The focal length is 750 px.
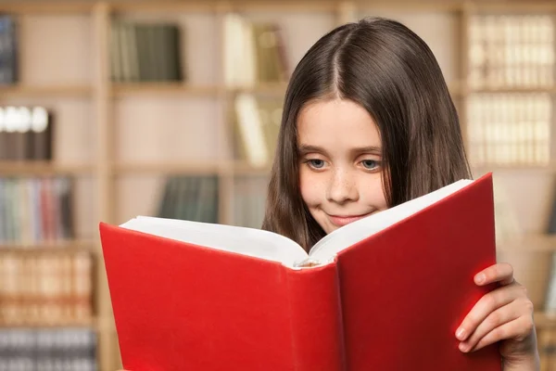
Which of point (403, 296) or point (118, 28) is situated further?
point (118, 28)

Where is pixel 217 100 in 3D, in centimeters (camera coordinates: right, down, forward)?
(-32, -45, 401)

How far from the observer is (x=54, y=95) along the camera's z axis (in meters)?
3.93

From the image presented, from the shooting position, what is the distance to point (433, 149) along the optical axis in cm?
114

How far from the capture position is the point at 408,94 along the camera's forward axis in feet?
3.64

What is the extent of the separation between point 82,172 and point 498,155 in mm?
2135

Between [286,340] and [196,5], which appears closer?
[286,340]

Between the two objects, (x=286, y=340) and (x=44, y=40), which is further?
(x=44, y=40)

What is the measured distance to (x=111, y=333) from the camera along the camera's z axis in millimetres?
3762

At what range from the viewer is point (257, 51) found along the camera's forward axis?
12.2ft

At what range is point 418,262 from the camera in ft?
2.88

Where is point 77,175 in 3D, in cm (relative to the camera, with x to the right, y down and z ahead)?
(-106, -5, 398)

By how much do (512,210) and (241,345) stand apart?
3442 mm

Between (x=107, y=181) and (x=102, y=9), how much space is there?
2.79ft

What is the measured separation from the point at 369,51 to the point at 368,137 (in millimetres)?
145

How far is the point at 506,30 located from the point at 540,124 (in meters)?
0.50

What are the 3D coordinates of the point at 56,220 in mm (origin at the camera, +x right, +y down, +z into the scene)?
(-1099, 172, 3740)

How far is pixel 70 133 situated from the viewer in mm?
3998

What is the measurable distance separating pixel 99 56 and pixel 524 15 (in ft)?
7.25

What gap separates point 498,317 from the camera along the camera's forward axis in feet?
3.06

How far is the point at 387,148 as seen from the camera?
1.08m
